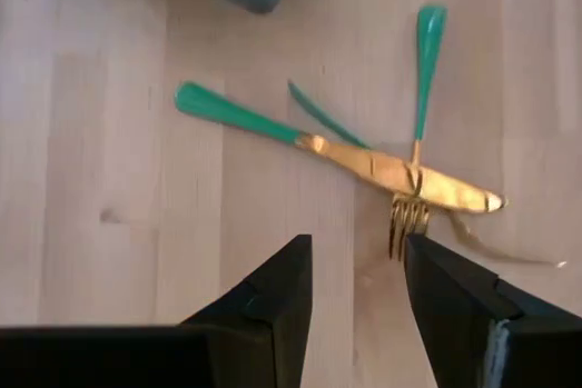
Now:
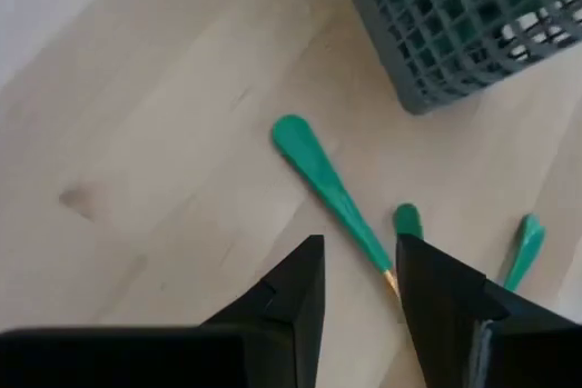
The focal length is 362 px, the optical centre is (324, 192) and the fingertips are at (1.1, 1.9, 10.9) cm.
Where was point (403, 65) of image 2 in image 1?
out of view
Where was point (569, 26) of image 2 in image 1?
out of view
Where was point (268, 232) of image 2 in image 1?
[216, 169]
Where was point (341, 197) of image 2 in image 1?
[250, 117]
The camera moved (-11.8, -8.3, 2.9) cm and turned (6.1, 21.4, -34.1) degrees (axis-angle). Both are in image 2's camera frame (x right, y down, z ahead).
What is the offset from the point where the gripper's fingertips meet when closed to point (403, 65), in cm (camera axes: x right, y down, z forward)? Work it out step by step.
Same point in image 1: out of view, so can't triangulate
Estimated depth ≈ 21.0 cm
Right of the camera = (x - centre x) · depth / focal length = (403 - 324) · 21.0 / 362 = 4.6 cm
Down from the camera = (y - centre y) · depth / focal length = (65 - 192) · 21.0 / 362 = -7.4 cm
From the fingertips = (right, down, depth) - fingertips = (4.6, -7.4, 21.0) - (1.1, 1.9, 10.9) = (3.5, -9.3, 10.1) cm
Would the fingertips close on that exact spot? no
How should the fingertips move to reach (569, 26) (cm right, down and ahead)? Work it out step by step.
Same point in image 1: out of view, so can't triangulate
Estimated depth ≈ 13.0 cm
Right of the camera ≈ 8.9 cm
Down from the camera ≈ -6.1 cm
From the fingertips = (right, down, depth) - fingertips = (8.9, -6.1, 13.0) - (1.1, 1.9, 10.9) = (7.8, -8.0, 2.1) cm
Would the fingertips close on that exact spot? no
